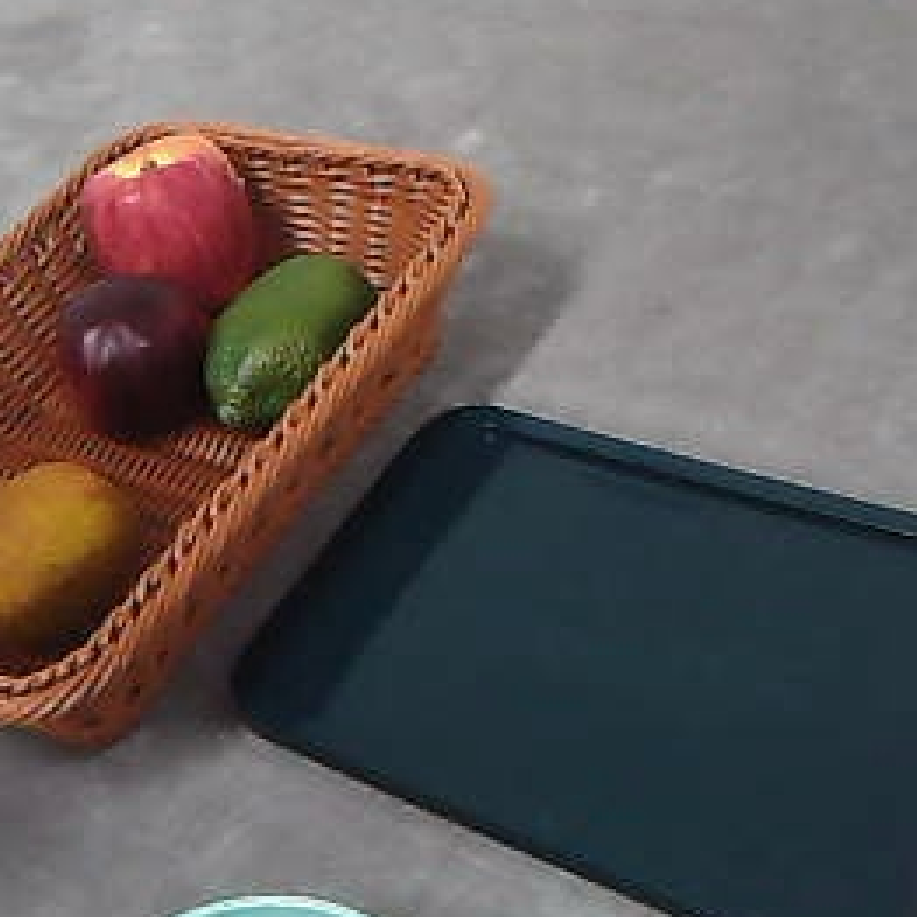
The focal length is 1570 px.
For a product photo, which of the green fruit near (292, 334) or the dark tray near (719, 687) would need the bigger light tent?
the dark tray
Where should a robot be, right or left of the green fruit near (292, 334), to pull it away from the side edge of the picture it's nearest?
right
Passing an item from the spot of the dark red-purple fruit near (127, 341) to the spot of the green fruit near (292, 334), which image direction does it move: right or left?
right
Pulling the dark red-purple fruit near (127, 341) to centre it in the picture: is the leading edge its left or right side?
right
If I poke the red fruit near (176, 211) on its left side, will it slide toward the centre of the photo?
yes
